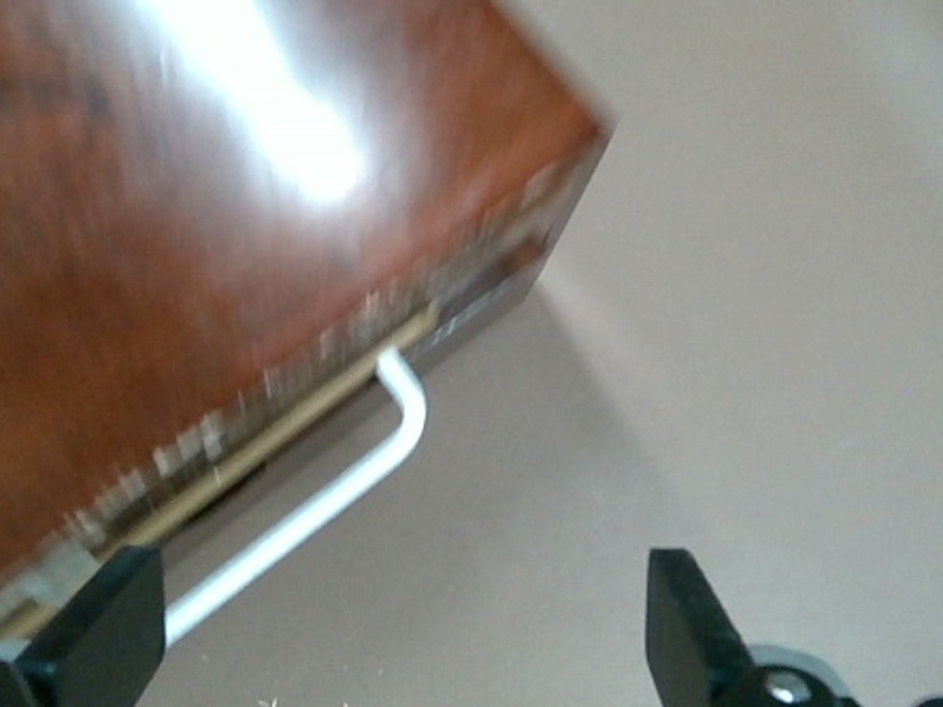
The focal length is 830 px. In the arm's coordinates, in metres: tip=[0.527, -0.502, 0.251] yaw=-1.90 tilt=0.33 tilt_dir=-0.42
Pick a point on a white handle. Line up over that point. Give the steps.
White handle: pixel (375, 467)
Where the gripper would land: (423, 526)
Offset right in the image ≈ -0.013 m
Offset up in the image ≈ 0.026 m
Image right, in the arm's axes = (cos(yaw), sin(yaw)) = (cos(-1.90), sin(-1.90)) = (-0.323, -0.946)
Image up, in the arm's axes = (-sin(yaw), cos(yaw)) = (0.946, -0.323)
Move = offset right × image right + offset up × image up = -0.013 × (-0.323, -0.946) + 0.026 × (0.946, -0.323) = (0.029, 0.004) m
Goal = tip + move = (0.527, -0.502) + (0.029, 0.004) = (0.556, -0.498) m
Distance to move = √(0.029² + 0.004²) = 0.029 m
Lined up to begin with (within 0.02 m)? 0.029 ≥ 0.02, so no
